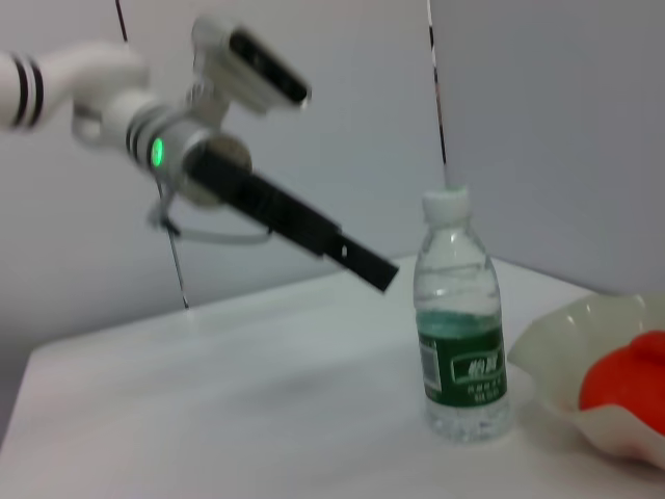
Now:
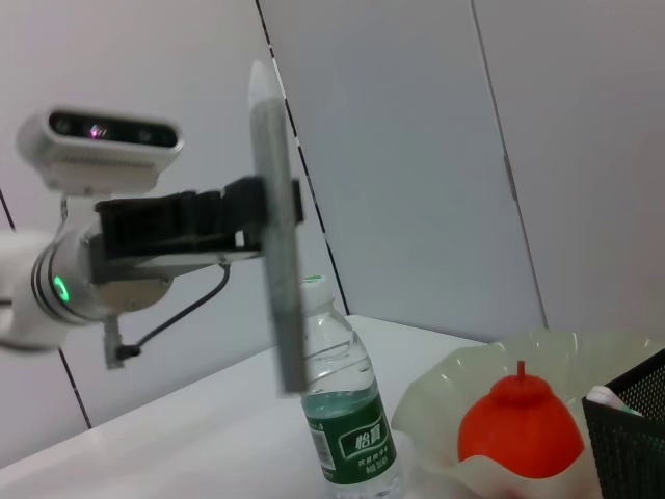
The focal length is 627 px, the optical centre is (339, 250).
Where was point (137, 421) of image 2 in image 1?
[235, 311]
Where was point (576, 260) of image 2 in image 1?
out of view
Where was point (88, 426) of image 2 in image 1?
[185, 306]
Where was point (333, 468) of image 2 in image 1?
[438, 388]
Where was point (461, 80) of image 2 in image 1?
out of view
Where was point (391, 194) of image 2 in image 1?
[531, 122]
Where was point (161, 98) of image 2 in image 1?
out of view
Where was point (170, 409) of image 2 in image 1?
[268, 305]
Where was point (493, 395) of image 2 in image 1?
[633, 347]
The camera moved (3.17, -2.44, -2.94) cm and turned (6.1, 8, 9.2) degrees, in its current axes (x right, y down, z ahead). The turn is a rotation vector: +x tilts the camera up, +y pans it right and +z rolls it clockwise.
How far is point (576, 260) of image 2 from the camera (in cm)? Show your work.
Match in image 1: out of view, so can't triangulate
Estimated depth ~ 58.5 cm
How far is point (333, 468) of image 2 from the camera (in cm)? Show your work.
Match in image 1: (438, 388)
Lens distortion: small
With the camera's turn undone = (438, 388) rotated by (-6.1, -8, -9.2) degrees = (378, 446)
Parallax in x = 378 - 333 = 45 px
Pixels from centre = 378 - 339 = 39 px
Depth = (focal length * move right - pixels from centre * move ahead) / parallax = (627 * 3.17 - 39 * (-2.94)) / 45 = (1987.59 - (-114.66)) / 45 = 2102.25 / 45 = 46.7 cm
